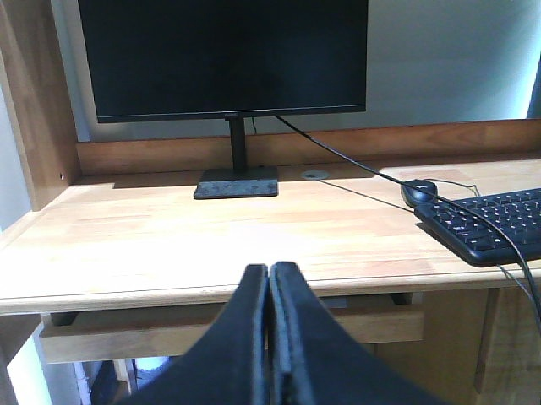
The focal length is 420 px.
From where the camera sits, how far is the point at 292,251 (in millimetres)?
633

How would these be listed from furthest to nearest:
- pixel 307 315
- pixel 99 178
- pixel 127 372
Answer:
pixel 127 372
pixel 99 178
pixel 307 315

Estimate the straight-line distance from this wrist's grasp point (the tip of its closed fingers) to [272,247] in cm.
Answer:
53.1

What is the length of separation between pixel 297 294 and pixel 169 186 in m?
0.87

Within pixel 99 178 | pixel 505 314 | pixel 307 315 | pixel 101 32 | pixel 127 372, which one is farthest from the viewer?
pixel 127 372

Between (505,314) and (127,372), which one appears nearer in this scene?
(505,314)

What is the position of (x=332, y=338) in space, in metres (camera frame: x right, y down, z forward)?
(0.011, 0.028, 0.077)

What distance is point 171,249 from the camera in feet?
2.15

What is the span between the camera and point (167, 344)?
1.916ft

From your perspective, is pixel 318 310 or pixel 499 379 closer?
pixel 318 310

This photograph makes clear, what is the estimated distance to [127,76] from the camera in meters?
0.81

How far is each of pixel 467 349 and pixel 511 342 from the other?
7.5 cm

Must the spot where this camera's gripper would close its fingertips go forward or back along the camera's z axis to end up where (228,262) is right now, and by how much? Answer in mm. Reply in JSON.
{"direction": "forward", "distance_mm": 490}

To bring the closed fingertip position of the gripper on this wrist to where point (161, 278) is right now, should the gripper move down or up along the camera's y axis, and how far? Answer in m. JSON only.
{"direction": "down", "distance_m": 0.095}

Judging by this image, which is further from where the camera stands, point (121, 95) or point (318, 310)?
point (121, 95)

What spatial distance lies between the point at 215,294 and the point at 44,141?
1.794 ft

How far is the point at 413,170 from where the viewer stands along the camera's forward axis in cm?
95.8

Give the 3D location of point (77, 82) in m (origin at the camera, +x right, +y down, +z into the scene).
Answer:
(-0.455, -0.248, 0.987)

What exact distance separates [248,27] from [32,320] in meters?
0.63

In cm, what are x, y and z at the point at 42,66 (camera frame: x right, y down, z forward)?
(-46.3, -24.6, 85.2)

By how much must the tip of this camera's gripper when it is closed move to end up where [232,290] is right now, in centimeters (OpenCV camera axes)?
(-5.1, 10.5, 42.9)

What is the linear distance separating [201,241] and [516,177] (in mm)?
678

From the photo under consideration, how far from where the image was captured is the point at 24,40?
78.4cm

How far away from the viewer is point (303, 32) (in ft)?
2.61

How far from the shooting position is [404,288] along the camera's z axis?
56.1 cm

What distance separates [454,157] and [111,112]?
2.622 ft

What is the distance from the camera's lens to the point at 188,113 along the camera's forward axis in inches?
33.20
